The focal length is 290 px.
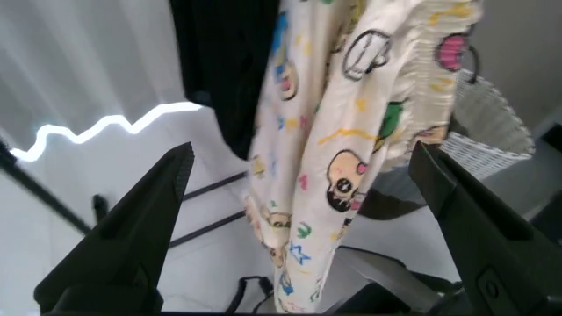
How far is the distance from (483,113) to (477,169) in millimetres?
205

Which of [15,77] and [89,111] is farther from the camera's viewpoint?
[89,111]

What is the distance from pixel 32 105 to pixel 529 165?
74.27 inches

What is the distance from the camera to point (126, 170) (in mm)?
1000

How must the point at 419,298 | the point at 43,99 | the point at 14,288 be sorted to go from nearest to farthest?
the point at 419,298, the point at 14,288, the point at 43,99

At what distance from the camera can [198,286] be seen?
31.87 inches

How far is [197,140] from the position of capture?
3.653 ft

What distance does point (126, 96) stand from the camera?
101.8 centimetres

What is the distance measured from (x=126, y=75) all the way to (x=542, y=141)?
173.9 centimetres

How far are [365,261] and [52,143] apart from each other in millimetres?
1115

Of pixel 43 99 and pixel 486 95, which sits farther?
pixel 43 99

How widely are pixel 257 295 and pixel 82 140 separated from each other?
0.842m

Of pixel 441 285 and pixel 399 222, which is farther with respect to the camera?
pixel 399 222

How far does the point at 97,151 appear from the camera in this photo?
1.028 metres

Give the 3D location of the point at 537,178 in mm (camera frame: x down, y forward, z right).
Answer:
(70, 1156, 1057)

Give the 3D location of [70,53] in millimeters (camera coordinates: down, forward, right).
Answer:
(-326, 850, -631)

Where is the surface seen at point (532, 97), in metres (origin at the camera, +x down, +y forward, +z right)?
(-0.255, 1.127, 1.010)

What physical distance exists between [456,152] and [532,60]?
818 millimetres

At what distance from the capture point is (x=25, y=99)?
891mm

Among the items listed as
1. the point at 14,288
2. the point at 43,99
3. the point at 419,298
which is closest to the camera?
the point at 419,298

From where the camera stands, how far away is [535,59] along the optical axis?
3.562ft

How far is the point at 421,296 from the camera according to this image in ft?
2.007

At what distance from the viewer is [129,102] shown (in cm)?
103.7
